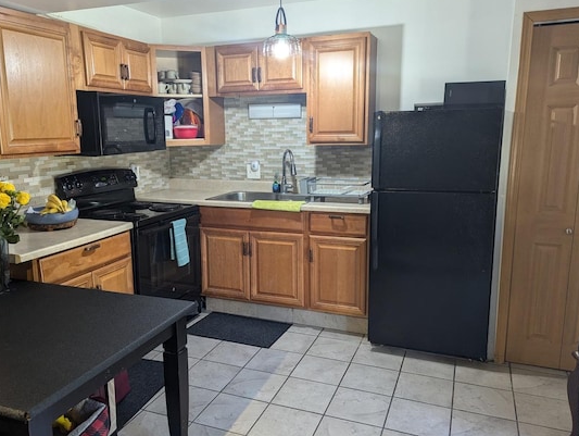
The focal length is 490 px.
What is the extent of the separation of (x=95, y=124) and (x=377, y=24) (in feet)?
6.87

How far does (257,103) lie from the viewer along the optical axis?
4.00m

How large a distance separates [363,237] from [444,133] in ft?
2.81

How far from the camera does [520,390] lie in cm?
272

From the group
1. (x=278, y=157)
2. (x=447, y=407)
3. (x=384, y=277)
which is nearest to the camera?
(x=447, y=407)

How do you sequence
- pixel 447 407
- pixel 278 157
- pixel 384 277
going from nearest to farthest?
pixel 447 407
pixel 384 277
pixel 278 157

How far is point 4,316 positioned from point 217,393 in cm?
125

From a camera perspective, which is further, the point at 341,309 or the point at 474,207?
the point at 341,309

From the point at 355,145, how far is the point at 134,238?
66.1 inches

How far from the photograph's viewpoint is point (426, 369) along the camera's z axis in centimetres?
296

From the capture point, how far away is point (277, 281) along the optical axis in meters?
3.58

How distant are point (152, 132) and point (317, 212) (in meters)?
1.32

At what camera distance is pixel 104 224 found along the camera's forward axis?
2885mm

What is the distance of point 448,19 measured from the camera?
3456 millimetres

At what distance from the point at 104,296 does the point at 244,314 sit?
6.26ft

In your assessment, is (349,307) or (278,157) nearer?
(349,307)

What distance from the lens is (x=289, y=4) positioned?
3.81 m

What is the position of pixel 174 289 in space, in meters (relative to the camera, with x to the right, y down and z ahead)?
(-0.82, 0.51, 3.47)

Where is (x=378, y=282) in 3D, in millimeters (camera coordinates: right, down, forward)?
(556, 402, 3109)

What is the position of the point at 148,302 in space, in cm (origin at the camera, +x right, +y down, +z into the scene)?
(-55, 33, 190)

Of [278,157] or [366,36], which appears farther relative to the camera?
[278,157]

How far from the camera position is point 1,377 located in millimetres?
1336

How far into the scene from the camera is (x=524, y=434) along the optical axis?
2.33 meters
